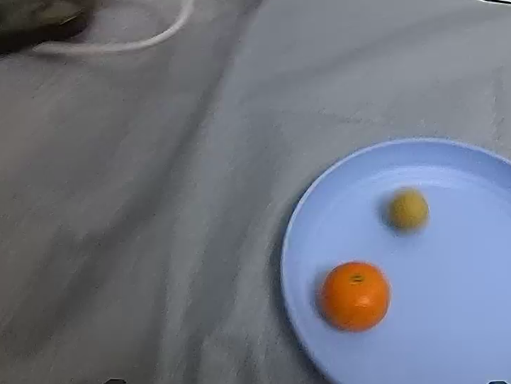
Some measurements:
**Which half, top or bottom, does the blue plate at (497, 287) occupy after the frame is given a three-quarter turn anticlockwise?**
bottom

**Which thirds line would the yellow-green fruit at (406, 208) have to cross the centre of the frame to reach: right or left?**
left

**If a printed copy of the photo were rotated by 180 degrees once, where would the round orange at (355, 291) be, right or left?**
left

